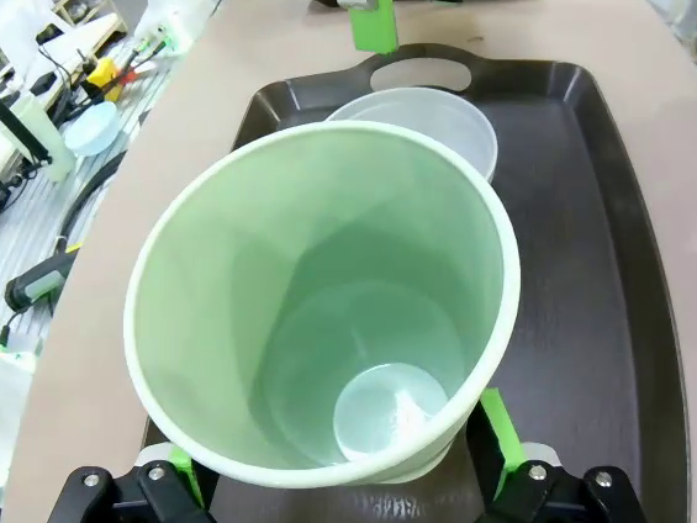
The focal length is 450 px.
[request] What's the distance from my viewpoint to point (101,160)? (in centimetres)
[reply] 68.2 centimetres.
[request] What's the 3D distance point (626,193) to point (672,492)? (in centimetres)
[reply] 18.1 centimetres.
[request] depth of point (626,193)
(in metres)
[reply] 0.246 metres.
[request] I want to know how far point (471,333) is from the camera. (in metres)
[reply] 0.123 metres.
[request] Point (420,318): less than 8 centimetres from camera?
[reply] No.
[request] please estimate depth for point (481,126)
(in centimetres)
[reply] 25.3 centimetres.
